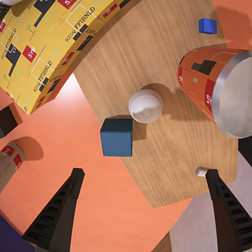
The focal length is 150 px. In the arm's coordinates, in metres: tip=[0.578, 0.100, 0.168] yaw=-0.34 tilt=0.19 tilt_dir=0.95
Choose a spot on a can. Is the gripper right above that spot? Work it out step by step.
Can: at (231, 88)
Spot straight below the gripper: (141, 122)
Error right in the image ≈ 0.059 m
Error up in the image ≈ 0.064 m
Image right, in the arm's axes = (cos(yaw), sin(yaw)) = (cos(-0.34), sin(-0.34)) = (0.943, -0.333)
Image up, in the arm's axes = (-sin(yaw), cos(yaw)) = (0.333, 0.943)
Move = error right × image right + error up × image up = 0.059 × (0.943, -0.333) + 0.064 × (0.333, 0.943) = (0.077, 0.041) m
New position = tip + move = (0.578, 0.100) + (0.077, 0.041) = (0.655, 0.141) m
Length of the move = √(0.077² + 0.041²) = 0.087 m
Lined up (within 0.02 m)? 0.087 ≥ 0.02, so no
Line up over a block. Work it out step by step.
Block: at (207, 26)
Spot straight below the gripper: (141, 122)
Error right in the image ≈ 0.080 m
Error up in the image ≈ 0.122 m
Image right, in the arm's axes = (cos(yaw), sin(yaw)) = (cos(-0.34), sin(-0.34)) = (0.943, -0.333)
Image up, in the arm's axes = (-sin(yaw), cos(yaw)) = (0.333, 0.943)
Move = error right × image right + error up × image up = 0.080 × (0.943, -0.333) + 0.122 × (0.333, 0.943) = (0.116, 0.088) m
New position = tip + move = (0.578, 0.100) + (0.116, 0.088) = (0.694, 0.188) m
Length of the move = √(0.116² + 0.088²) = 0.146 m
Lined up before moving (within 0.02 m)? 0.146 ≥ 0.02, so no
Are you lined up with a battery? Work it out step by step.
Battery: at (200, 172)
Spot straight below the gripper: (141, 122)
Error right in the image ≈ 0.111 m
Error up in the image ≈ -0.116 m
Image right, in the arm's axes = (cos(yaw), sin(yaw)) = (cos(-0.34), sin(-0.34)) = (0.943, -0.333)
Image up, in the arm's axes = (-sin(yaw), cos(yaw)) = (0.333, 0.943)
Move = error right × image right + error up × image up = 0.111 × (0.943, -0.333) + (-0.116) × (0.333, 0.943) = (0.066, -0.146) m
New position = tip + move = (0.578, 0.100) + (0.066, -0.146) = (0.644, -0.046) m
Length of the move = √(0.066² + (-0.146)²) = 0.160 m
Lined up (within 0.02 m)? 0.160 ≥ 0.02, so no
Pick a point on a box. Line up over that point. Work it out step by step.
Box: at (41, 44)
Spot straight below the gripper: (141, 122)
Error right in the image ≈ -0.109 m
Error up in the image ≈ 0.104 m
Image right, in the arm's axes = (cos(yaw), sin(yaw)) = (cos(-0.34), sin(-0.34)) = (0.943, -0.333)
Image up, in the arm's axes = (-sin(yaw), cos(yaw)) = (0.333, 0.943)
Move = error right × image right + error up × image up = -0.109 × (0.943, -0.333) + 0.104 × (0.333, 0.943) = (-0.068, 0.134) m
New position = tip + move = (0.578, 0.100) + (-0.068, 0.134) = (0.510, 0.234) m
Length of the move = √((-0.068)² + 0.134²) = 0.150 m
Lined up before moving (within 0.02 m)? 0.150 ≥ 0.02, so no
